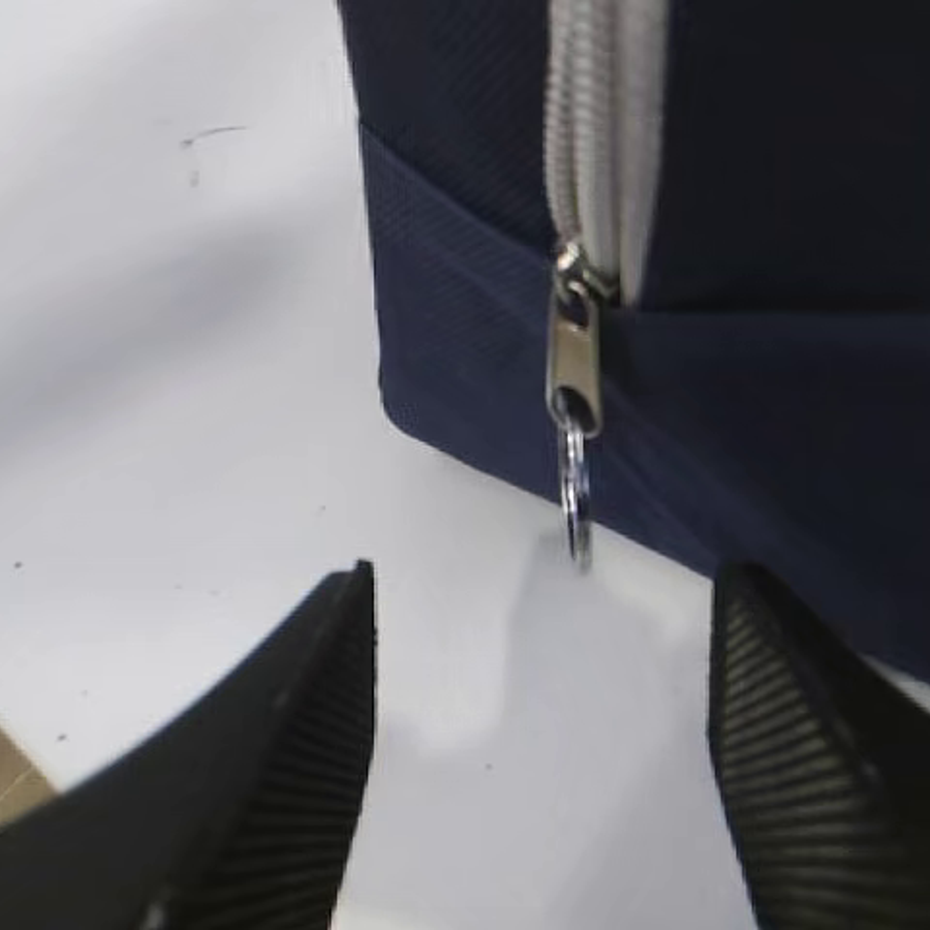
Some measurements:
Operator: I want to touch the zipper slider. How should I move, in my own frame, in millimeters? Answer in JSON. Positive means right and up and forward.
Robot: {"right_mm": 7, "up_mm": 37, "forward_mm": 23}
